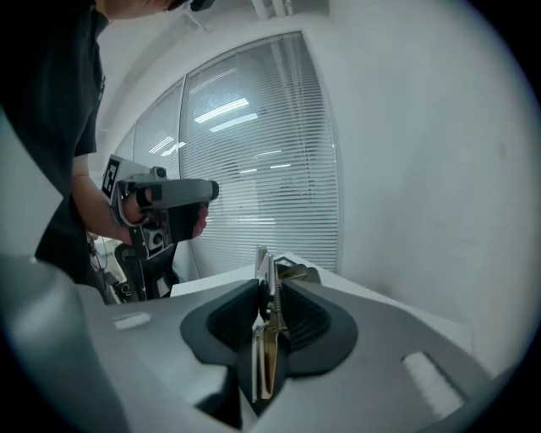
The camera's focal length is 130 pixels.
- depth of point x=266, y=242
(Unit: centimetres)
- about 77.7 centimetres
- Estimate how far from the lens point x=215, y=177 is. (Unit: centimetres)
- about 78.4 centimetres
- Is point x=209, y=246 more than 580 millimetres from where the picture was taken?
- yes
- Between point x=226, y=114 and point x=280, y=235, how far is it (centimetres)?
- about 84.7 centimetres
